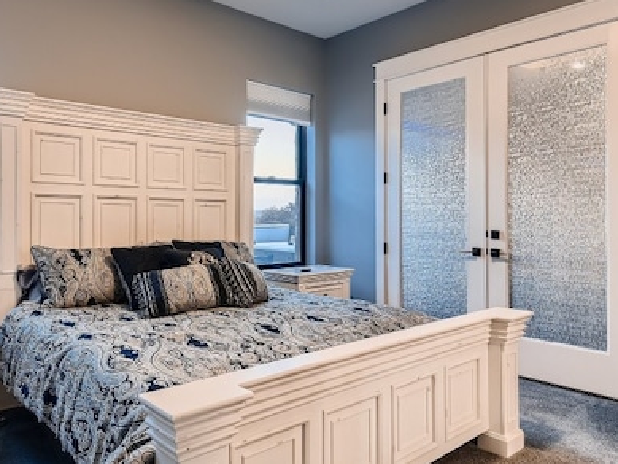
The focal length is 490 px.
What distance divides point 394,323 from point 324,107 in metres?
3.05

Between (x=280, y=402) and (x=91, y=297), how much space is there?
1.55m

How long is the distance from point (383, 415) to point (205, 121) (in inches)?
108

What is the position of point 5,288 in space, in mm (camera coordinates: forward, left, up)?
(2641, 1744, -326)

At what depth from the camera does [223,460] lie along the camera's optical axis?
1.28 m

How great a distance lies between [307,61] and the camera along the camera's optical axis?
4.75 m

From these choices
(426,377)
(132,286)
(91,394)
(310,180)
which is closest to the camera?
(91,394)

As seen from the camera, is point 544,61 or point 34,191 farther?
point 544,61

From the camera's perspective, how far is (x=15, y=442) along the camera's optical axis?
7.74 feet

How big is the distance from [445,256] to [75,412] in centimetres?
313

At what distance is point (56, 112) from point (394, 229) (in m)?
2.86

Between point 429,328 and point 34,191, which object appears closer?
point 429,328

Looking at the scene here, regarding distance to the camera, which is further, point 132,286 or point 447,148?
point 447,148

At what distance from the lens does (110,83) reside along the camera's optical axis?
332cm

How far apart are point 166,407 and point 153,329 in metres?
1.03

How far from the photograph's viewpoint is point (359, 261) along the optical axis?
15.4 ft

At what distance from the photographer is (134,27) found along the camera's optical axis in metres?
3.44

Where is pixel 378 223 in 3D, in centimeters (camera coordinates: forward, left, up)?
(453, -60, 8)

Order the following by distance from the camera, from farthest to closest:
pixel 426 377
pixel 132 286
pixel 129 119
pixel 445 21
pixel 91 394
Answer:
pixel 445 21 → pixel 129 119 → pixel 132 286 → pixel 426 377 → pixel 91 394

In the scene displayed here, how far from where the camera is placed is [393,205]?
443 cm

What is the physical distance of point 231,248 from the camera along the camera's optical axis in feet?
11.0

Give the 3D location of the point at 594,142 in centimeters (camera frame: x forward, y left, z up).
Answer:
(341, -179, 58)

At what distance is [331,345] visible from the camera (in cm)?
199
